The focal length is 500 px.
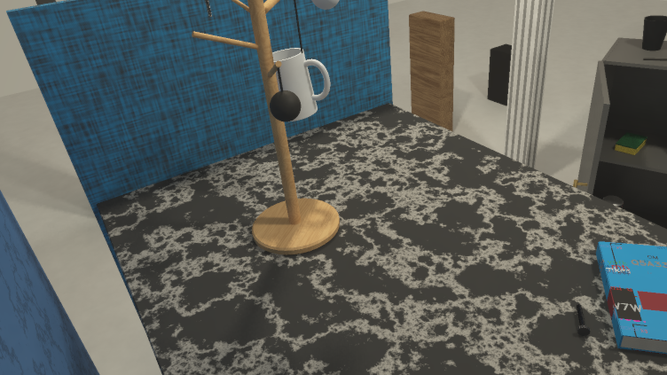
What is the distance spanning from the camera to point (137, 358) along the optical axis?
1524mm

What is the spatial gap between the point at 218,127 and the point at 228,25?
209mm

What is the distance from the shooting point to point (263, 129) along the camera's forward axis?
44.03 inches

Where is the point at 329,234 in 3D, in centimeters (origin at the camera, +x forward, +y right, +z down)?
(80.2, -0.6, 7.6)

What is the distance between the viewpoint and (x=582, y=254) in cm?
71.3

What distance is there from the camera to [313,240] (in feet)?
2.59

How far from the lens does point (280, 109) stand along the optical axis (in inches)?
24.37

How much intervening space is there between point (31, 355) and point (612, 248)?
79.4 centimetres

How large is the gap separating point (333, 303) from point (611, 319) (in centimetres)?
35.5

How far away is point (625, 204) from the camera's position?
1858mm

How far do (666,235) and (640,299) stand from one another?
0.611 ft

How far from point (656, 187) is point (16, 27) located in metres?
1.94

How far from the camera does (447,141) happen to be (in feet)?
3.48

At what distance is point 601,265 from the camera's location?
672 mm

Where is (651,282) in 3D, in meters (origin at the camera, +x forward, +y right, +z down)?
(0.623, 0.407, 0.121)

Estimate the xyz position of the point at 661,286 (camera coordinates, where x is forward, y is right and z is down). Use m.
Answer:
(0.615, 0.414, 0.126)

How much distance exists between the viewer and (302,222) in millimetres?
835
